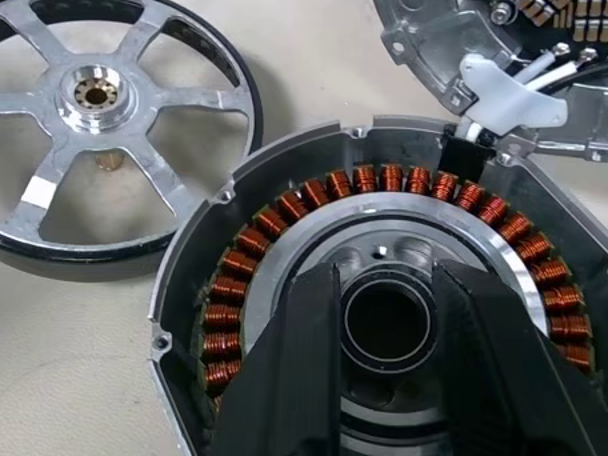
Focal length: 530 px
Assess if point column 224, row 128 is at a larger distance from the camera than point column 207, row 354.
Yes
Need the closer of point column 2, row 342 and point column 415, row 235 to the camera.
point column 415, row 235
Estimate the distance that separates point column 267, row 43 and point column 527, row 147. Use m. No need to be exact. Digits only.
0.10
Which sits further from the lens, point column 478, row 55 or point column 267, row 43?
point column 267, row 43
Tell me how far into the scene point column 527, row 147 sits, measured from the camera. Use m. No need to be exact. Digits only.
0.12
